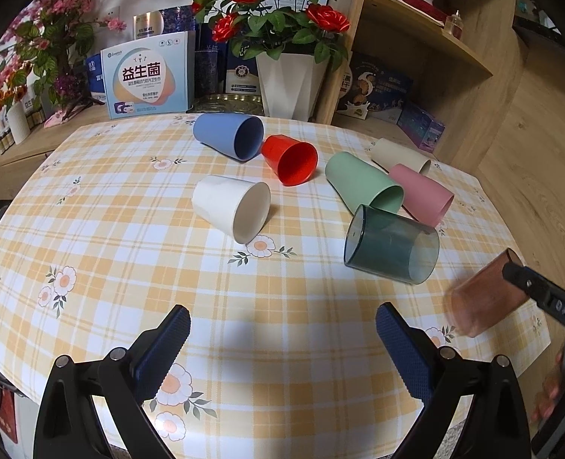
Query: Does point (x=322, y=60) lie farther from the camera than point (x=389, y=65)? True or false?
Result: false
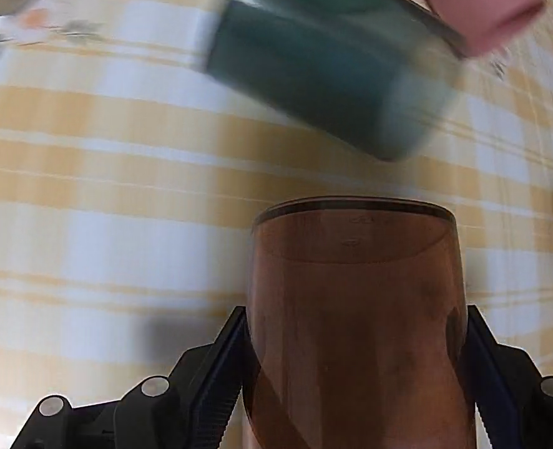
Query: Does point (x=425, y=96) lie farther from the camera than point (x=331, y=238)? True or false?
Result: true
